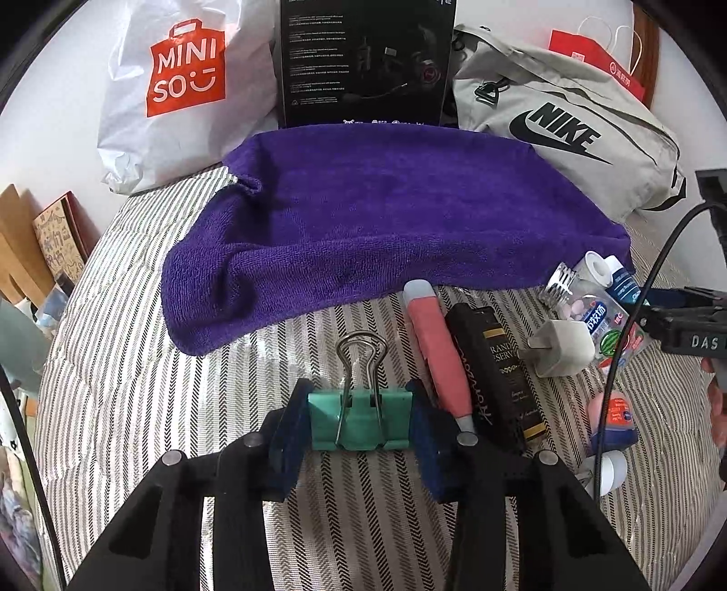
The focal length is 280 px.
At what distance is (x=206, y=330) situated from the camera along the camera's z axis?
0.413ft

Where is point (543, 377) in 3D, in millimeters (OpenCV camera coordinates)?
(103, 35, 130)

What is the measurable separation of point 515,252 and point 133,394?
9.31 inches

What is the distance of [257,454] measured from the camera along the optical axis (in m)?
0.07

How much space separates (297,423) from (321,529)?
0.05 metres

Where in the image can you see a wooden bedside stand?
[27,246]

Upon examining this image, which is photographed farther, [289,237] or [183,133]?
[183,133]

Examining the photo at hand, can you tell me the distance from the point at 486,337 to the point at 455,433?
0.224 feet

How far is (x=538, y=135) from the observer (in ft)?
0.81

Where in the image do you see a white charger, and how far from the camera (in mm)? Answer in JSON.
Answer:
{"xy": [564, 348], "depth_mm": 112}

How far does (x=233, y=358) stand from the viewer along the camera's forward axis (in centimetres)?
13.4

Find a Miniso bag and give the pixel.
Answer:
[182, 91]

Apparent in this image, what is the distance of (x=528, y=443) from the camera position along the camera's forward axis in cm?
10.3

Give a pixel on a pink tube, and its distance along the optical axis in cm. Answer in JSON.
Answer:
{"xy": [434, 353], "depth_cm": 12.4}

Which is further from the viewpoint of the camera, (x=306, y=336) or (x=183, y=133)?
(x=183, y=133)

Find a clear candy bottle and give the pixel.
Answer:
[591,309]

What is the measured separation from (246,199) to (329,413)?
0.460ft

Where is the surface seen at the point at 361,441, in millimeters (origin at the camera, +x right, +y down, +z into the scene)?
(0, 51, 105)

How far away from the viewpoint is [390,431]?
0.11 meters

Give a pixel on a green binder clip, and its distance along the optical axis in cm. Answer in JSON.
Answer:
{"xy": [360, 421], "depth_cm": 10.5}

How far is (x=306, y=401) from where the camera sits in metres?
0.10

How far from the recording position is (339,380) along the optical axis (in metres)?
0.13

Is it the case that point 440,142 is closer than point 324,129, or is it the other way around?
point 324,129
